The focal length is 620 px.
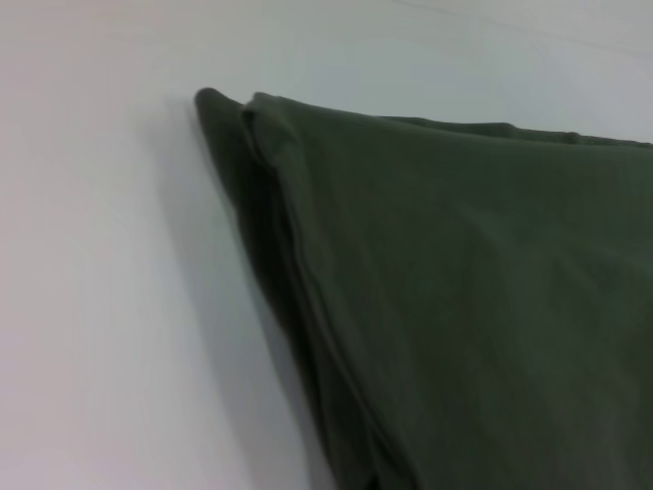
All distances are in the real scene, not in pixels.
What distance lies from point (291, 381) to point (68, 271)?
0.280ft

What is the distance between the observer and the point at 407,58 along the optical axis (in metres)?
0.409

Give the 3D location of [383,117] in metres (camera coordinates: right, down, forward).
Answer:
(0.036, -0.074, 0.352)

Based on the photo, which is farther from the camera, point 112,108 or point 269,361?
point 112,108

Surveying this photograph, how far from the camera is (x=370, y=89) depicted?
0.365m

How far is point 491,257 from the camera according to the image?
0.306 metres

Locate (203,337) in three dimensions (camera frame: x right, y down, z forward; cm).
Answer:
(-4.1, 3.1, 21.8)

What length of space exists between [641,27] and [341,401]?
649mm

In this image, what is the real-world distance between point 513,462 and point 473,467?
0.019m

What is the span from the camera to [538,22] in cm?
55.2

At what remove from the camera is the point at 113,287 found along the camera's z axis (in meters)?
0.215

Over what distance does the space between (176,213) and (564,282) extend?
200mm

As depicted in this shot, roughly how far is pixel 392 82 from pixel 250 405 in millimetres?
241

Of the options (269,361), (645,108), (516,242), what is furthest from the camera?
(645,108)

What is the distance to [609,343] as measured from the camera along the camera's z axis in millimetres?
307

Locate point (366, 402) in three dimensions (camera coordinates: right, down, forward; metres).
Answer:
(0.017, 0.055, 0.223)

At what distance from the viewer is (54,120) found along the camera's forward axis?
0.250 meters

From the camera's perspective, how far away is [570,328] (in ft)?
0.988

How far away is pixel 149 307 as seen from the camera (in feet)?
0.710

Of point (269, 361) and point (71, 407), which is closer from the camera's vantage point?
point (71, 407)

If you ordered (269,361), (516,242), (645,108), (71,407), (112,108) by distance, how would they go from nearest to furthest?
(71,407) < (269,361) < (112,108) < (516,242) < (645,108)

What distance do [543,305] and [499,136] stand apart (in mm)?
136

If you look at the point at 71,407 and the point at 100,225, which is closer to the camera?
the point at 71,407
